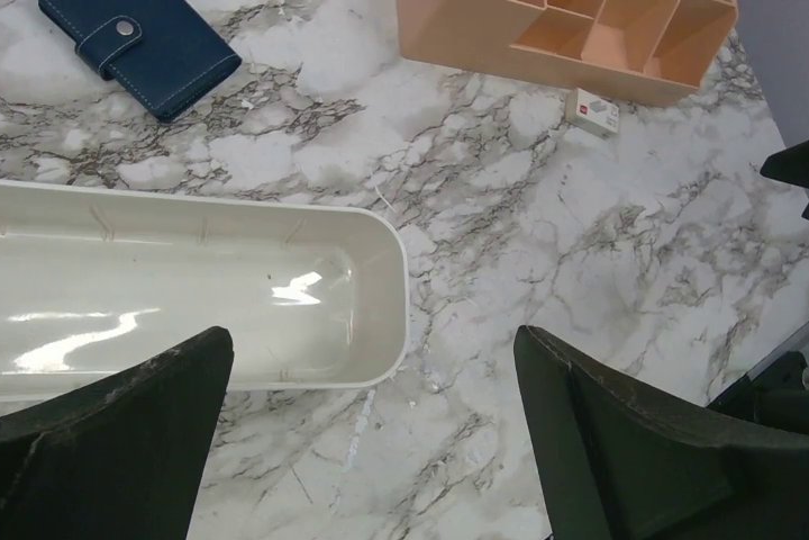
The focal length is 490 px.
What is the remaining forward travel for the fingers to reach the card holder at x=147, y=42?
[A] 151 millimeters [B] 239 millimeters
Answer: B
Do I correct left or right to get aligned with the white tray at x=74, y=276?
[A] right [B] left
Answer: B
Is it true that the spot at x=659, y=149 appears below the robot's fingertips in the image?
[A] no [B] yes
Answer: A
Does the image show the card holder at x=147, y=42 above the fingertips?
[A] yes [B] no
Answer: A
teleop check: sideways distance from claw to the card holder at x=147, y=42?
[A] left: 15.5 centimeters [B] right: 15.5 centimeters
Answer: A
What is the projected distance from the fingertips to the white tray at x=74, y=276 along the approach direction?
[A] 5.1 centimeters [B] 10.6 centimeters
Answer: B
